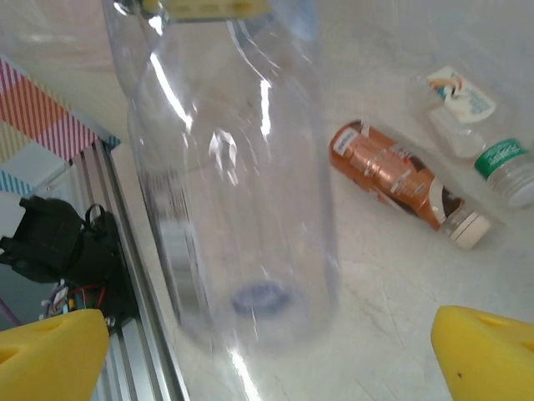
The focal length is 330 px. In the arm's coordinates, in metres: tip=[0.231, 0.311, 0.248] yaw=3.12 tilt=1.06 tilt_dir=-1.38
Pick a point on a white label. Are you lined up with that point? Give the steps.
White label: at (471, 106)
Spot straight below the gripper: (367, 380)
Error right in the image ≈ 0.138 m
Error up in the image ≈ 0.217 m
Image right, in the arm's axes = (cos(yaw), sin(yaw)) = (cos(3.12), sin(3.12)) = (-1.000, 0.022)
Image up, in the arm's axes = (-sin(yaw), cos(yaw)) = (-0.022, -1.000)
Move = error right × image right + error up × image up = 0.138 × (-1.000, 0.022) + 0.217 × (-0.022, -1.000) = (-0.143, -0.214) m
Goal = tip + move = (0.231, 0.311) + (-0.143, -0.214) = (0.088, 0.097) m
Distance to move = √((-0.143)² + (-0.214)²) = 0.257 m
Lined up (within 0.02 m)? 0.257 ≥ 0.02, so no
